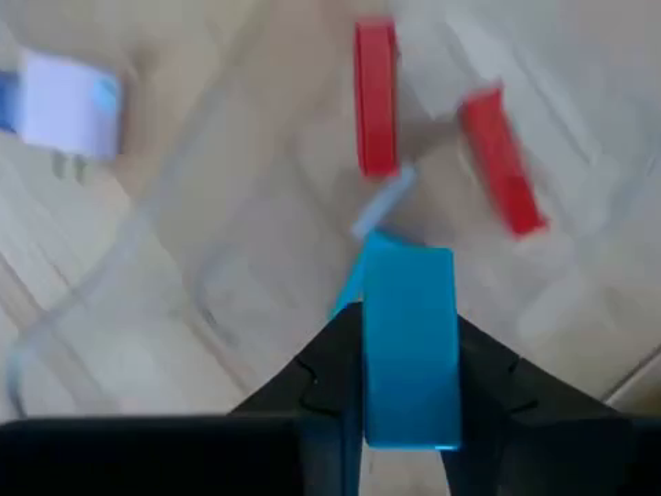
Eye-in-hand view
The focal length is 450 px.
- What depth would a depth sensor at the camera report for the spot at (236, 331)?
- 25.8 cm
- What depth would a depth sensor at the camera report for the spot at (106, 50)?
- 23.7 cm
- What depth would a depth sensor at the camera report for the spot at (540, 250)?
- 21.5 cm
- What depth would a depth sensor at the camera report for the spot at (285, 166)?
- 23.1 cm
